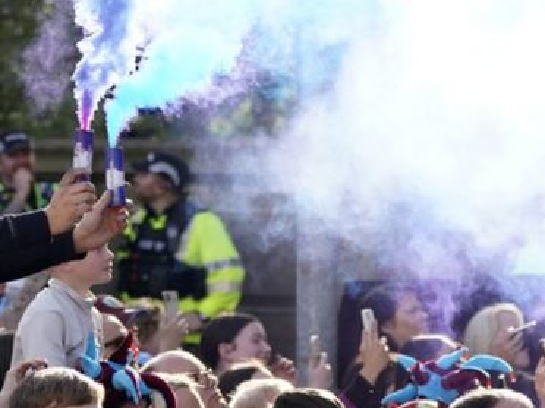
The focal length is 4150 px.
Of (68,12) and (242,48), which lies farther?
(68,12)

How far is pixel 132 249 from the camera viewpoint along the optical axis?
23.8 m

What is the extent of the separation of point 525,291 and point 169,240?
292 cm

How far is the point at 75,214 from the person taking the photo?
41.7 feet

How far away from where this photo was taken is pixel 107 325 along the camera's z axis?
53.4ft

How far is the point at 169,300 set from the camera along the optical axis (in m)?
19.2

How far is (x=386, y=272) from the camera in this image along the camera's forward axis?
76.4 feet

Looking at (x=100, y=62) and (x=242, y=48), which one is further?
(x=242, y=48)

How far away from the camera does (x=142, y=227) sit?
2383 centimetres

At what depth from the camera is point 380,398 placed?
17280 millimetres

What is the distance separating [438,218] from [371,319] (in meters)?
5.31

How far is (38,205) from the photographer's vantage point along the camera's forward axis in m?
24.1

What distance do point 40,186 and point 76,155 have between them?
41.8 feet

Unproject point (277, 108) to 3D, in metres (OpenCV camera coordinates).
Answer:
(0.03, -0.61, 26.68)

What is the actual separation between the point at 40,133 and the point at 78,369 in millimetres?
16886

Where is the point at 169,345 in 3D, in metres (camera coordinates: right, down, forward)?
(-0.46, 0.64, 18.64)

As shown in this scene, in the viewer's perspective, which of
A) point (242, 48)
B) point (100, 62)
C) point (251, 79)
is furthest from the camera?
point (251, 79)

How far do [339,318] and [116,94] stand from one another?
8.52m

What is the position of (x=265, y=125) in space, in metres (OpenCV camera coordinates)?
(-0.04, -0.52, 27.12)

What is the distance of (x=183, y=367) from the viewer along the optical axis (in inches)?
647

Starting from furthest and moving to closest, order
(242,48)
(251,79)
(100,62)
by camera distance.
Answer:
(251,79), (242,48), (100,62)

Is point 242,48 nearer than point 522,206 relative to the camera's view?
Yes

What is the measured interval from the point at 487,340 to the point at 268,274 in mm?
7129
